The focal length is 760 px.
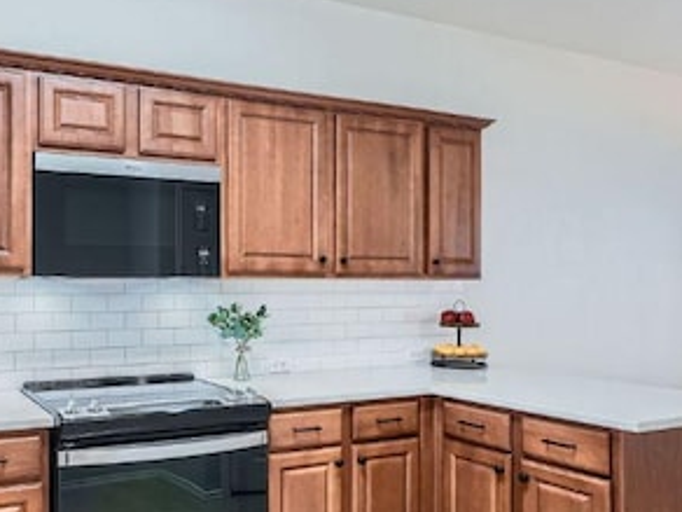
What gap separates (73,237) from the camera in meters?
2.78

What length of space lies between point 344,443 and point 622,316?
2853 millimetres

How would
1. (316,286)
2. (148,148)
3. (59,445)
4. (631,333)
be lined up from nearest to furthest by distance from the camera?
(59,445) → (148,148) → (316,286) → (631,333)

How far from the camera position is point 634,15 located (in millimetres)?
4489

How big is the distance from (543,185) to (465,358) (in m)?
1.37

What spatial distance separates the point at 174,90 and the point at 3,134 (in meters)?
0.74

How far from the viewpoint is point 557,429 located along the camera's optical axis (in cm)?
303

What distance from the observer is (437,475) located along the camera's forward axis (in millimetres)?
3512

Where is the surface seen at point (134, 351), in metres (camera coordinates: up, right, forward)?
(-0.43, -0.93, 3.32)

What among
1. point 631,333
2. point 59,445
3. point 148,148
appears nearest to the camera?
point 59,445

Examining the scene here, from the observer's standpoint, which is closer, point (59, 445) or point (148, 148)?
point (59, 445)

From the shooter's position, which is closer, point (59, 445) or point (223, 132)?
point (59, 445)

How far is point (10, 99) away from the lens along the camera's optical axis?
2698 millimetres

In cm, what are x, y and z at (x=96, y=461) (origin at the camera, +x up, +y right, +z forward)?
(-71, -84, 251)

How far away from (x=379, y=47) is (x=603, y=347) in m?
2.46

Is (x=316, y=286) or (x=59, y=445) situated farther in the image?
(x=316, y=286)

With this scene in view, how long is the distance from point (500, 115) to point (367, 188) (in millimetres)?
1422

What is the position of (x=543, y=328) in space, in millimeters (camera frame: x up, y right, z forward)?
(-446, 1192, 4918)

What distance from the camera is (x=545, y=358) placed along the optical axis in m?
4.92

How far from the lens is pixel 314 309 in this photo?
3.92m

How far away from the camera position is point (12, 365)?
9.82 feet

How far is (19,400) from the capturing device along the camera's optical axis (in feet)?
8.95

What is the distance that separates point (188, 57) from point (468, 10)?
161cm
